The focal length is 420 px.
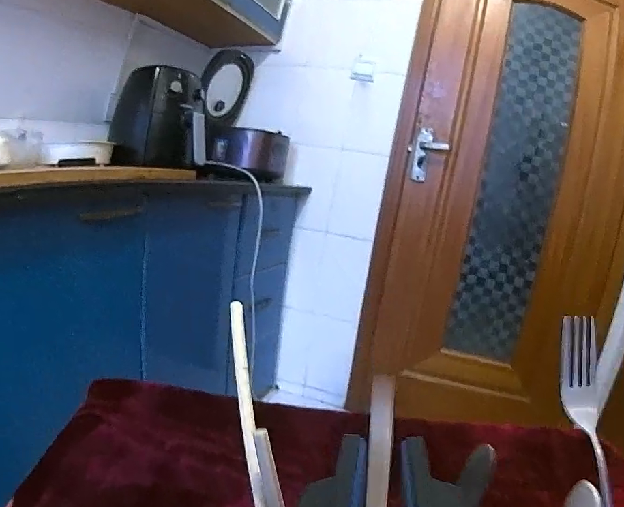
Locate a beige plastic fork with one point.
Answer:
(377, 499)

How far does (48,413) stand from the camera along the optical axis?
56.7cm

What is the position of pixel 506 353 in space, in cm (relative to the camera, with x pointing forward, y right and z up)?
(129.7, 66.0, -32.9)

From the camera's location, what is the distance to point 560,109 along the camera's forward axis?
1.16 metres

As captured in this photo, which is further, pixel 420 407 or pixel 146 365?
pixel 420 407

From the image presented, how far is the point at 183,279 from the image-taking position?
930 mm

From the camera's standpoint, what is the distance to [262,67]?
149.0cm

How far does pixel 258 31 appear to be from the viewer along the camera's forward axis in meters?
1.30

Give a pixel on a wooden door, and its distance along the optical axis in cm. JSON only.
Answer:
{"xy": [526, 200], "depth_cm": 122.8}

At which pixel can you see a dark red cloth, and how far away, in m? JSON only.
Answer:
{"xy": [157, 472], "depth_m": 0.274}

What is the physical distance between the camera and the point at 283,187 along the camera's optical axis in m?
1.30

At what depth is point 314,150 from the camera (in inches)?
57.51

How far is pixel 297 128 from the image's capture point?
57.96 inches

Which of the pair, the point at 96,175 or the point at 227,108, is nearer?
the point at 96,175

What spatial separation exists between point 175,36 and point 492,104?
3.628 feet

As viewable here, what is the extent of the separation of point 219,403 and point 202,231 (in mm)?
632

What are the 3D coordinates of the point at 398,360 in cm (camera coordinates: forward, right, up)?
(141.0, 29.9, -37.0)

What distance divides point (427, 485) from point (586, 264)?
4.565 ft

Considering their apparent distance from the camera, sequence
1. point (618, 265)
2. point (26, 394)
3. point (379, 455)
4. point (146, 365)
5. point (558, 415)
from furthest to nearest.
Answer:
point (558, 415), point (618, 265), point (146, 365), point (26, 394), point (379, 455)

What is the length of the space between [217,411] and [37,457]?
1.468 feet
